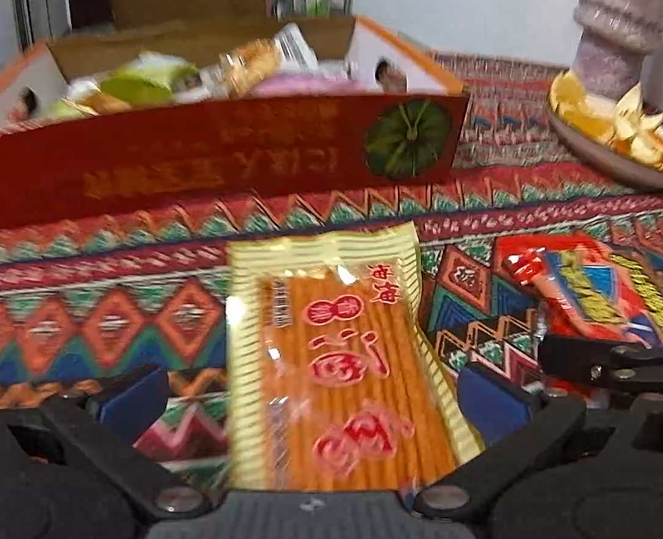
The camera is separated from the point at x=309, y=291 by 20.6 cm.
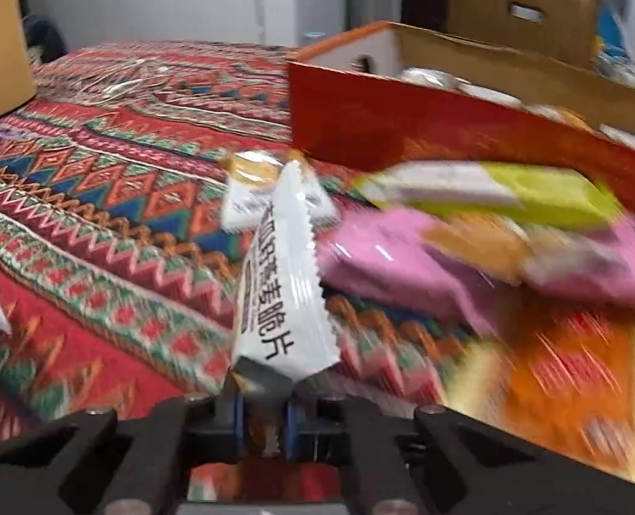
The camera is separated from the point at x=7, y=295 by 19.8 cm.
